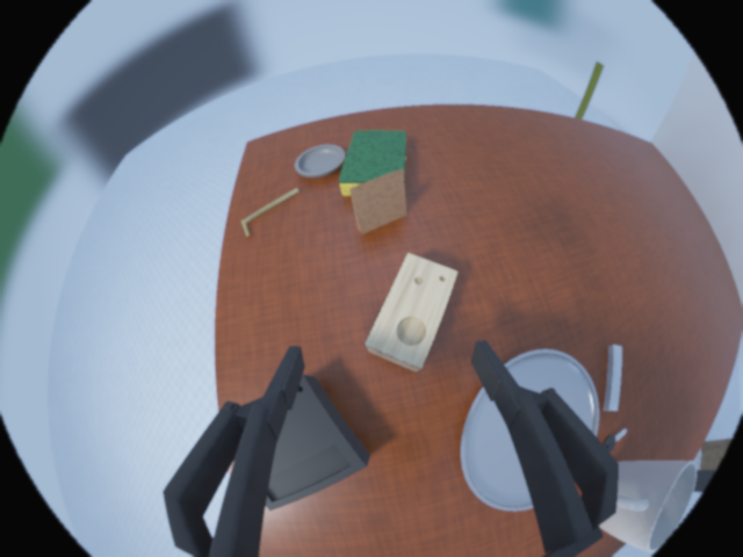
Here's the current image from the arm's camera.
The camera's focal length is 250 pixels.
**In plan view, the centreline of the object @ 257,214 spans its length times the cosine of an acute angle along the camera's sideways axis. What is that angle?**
33 degrees

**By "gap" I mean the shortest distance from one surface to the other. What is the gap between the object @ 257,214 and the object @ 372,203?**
3.8 inches

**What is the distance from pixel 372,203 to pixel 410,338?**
5.0 inches

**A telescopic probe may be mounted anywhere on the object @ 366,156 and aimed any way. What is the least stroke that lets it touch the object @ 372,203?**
0.6 inches

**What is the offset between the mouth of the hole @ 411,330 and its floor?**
0.3 inches

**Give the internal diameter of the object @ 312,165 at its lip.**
2.3 inches

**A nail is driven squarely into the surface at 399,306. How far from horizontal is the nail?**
90 degrees

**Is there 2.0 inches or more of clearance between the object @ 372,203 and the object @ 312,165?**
Yep

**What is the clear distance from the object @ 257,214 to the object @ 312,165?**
0.8 inches

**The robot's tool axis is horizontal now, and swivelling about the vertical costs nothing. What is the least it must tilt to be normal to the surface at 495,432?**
90 degrees

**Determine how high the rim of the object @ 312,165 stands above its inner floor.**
0.3 inches

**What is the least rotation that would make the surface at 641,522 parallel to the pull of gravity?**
1 degree

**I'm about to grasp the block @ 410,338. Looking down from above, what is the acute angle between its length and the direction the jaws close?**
64 degrees

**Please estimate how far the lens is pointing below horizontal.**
64 degrees

